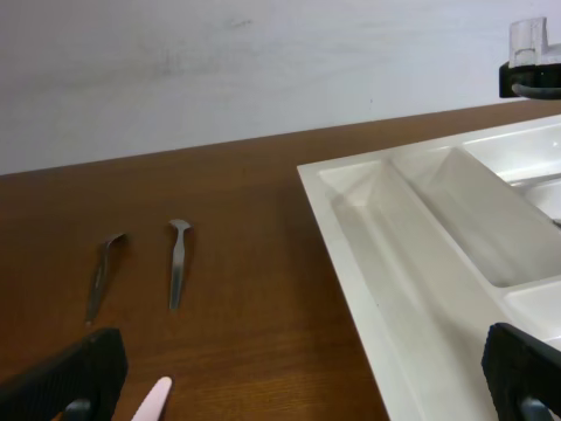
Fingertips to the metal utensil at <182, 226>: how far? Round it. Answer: 36 centimetres
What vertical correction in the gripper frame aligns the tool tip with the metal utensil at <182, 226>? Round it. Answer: down: 13 centimetres
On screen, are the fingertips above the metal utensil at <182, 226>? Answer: no
